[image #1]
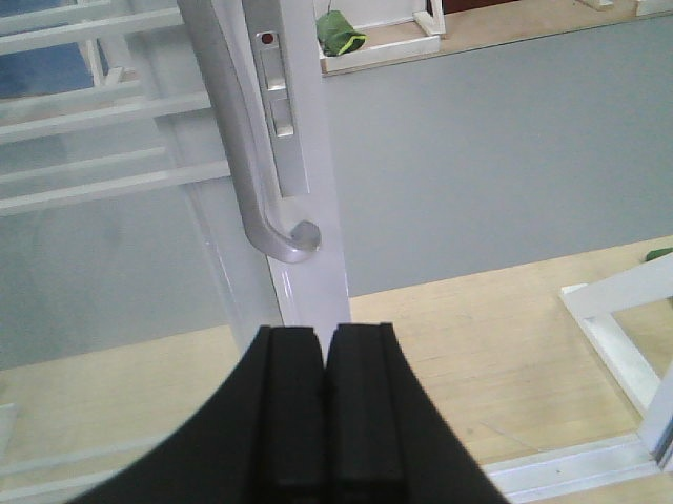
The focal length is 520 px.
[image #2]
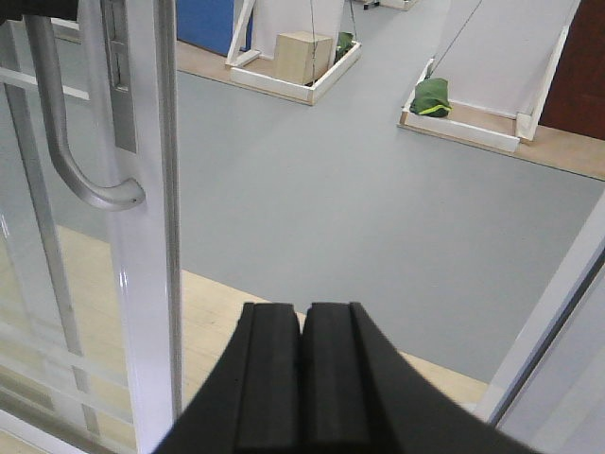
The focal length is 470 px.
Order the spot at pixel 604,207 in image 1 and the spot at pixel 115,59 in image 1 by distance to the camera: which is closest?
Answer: Going with the spot at pixel 115,59 in image 1.
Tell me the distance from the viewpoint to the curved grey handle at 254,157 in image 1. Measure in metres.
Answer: 0.38 meters or so.
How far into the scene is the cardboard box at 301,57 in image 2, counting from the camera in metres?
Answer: About 2.69 meters.
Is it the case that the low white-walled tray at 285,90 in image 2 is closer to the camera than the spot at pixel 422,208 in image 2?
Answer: nope
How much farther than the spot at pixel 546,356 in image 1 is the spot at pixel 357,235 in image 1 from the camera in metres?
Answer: My estimate is 0.46 meters.
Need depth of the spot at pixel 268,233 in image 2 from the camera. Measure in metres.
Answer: 1.69 meters.
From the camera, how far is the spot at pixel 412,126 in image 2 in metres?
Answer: Its depth is about 2.63 meters.
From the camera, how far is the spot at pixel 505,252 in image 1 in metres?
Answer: Roughly 1.52 meters.
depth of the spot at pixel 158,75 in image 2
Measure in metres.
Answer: 0.43 meters or so.
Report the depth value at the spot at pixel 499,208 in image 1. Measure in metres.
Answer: 1.69 meters, roughly.
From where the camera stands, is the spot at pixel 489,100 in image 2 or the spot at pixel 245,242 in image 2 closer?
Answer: It's the spot at pixel 245,242 in image 2.
